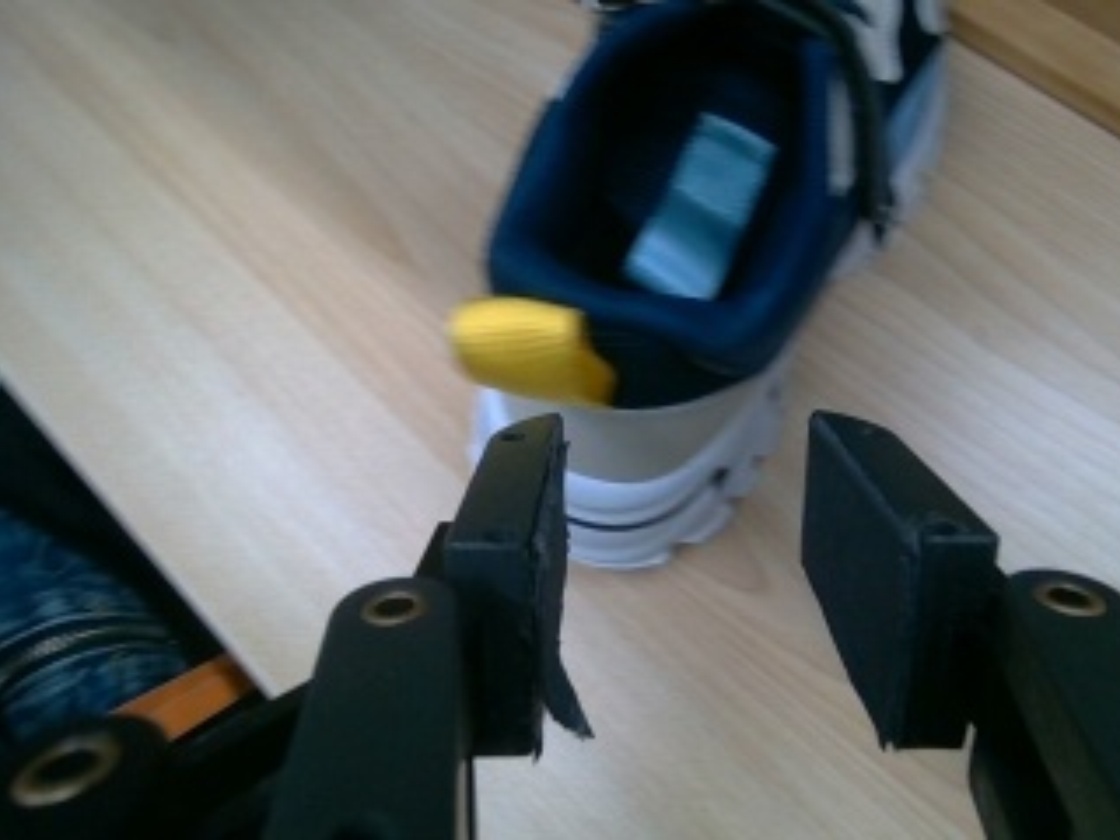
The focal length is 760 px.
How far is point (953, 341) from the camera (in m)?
0.232
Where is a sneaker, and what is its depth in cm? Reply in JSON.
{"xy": [726, 162], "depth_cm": 18.9}
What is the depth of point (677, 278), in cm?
17.6
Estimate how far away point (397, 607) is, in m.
0.069
